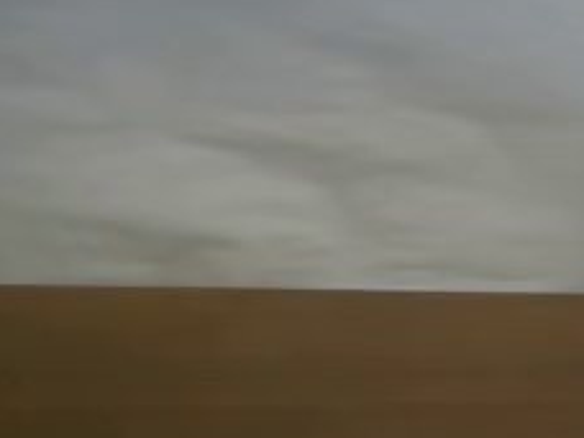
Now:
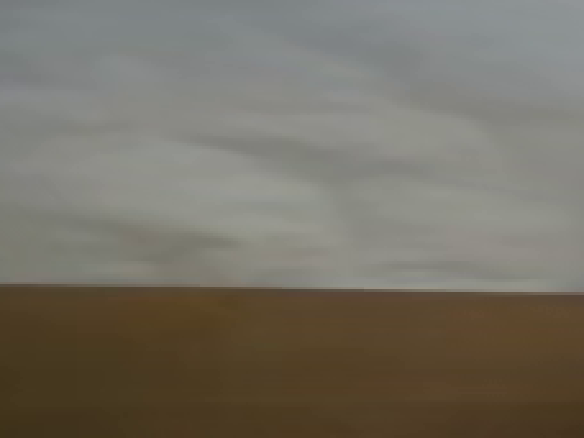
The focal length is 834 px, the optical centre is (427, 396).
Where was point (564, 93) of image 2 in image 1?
[564, 93]
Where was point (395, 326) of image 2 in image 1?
[395, 326]
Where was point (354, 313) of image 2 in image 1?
[354, 313]
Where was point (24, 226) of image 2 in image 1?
[24, 227]
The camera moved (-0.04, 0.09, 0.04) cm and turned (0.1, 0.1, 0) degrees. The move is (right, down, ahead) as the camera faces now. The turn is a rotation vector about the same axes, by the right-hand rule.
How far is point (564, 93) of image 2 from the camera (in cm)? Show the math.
Same point in image 1: (564, 93)
Lens distortion: small
Without the rotation = (564, 93) rotated by (-0.1, -0.1, 0) degrees = (562, 95)
Shift in x = 562 - 564 = -2 px, too small to triangulate
Estimated depth ≈ 57.9 cm
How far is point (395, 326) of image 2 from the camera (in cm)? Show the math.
Same point in image 1: (395, 326)
Lens distortion: small
Without the rotation = (395, 326) rotated by (-0.1, -0.1, 0) degrees = (394, 327)
Shift in x = 394 - 395 = -1 px, too small to triangulate
Estimated depth ≈ 58.1 cm
